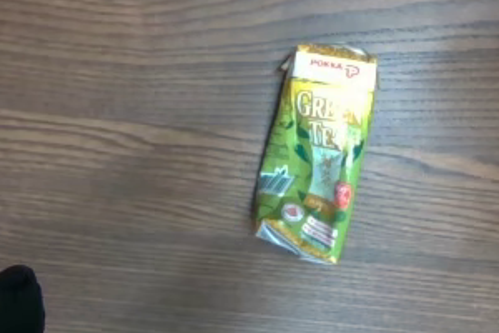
Question: Looking at this picture, how long is the packet?
Answer: 13.3 cm

Question: what is distance of the packet to the camera
Answer: 33.9 cm

